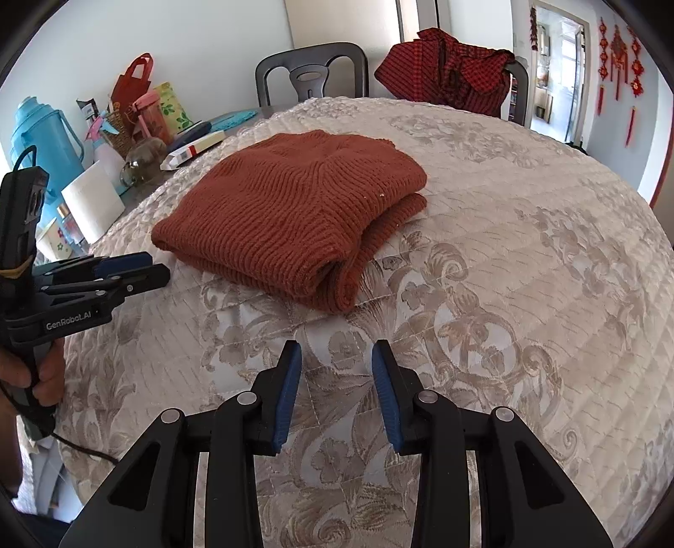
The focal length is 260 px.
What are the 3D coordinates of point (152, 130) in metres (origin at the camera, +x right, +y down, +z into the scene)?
(-0.488, -0.389, 0.484)

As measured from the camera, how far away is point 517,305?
0.124m

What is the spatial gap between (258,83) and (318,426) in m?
0.938

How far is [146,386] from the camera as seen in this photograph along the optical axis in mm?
113

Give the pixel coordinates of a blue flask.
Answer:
(37, 134)

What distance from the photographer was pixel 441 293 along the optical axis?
5.41 inches

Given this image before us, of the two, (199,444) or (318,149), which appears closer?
(199,444)

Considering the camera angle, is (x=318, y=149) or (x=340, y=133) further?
(x=340, y=133)

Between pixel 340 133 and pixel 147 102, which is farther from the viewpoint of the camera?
pixel 147 102

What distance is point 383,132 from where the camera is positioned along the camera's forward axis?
0.318 metres

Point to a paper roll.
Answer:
[92, 202]

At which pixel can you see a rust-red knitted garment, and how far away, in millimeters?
(294, 211), 139 millimeters

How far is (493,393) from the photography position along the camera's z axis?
0.096 m

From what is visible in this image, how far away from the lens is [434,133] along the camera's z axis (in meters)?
0.306

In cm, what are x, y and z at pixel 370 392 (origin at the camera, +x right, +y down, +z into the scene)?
(1.5, 5.3, 10.7)

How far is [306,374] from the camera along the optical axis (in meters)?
0.116

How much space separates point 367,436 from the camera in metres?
0.093

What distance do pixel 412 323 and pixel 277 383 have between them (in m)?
0.076

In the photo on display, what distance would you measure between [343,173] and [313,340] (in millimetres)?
104
